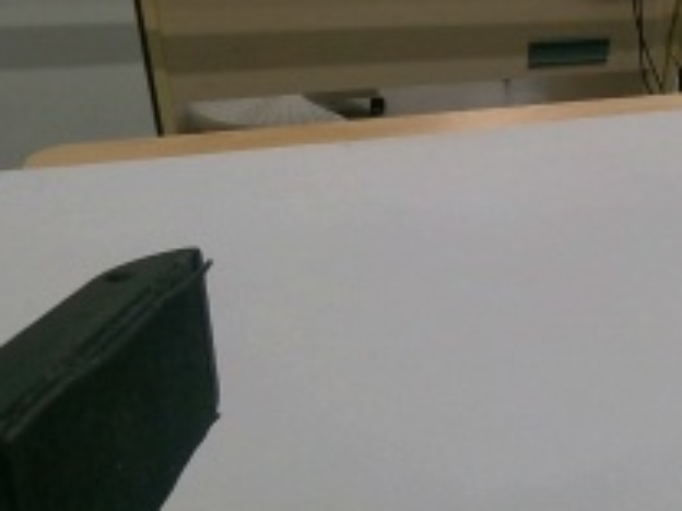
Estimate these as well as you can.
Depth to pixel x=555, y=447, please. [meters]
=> 0.226 m
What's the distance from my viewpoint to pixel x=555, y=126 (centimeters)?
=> 48.6 cm
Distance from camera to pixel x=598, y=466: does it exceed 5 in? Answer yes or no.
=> yes
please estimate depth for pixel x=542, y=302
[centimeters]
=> 29.8 cm
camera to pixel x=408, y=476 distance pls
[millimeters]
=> 222 mm
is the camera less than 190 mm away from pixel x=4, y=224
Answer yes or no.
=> no
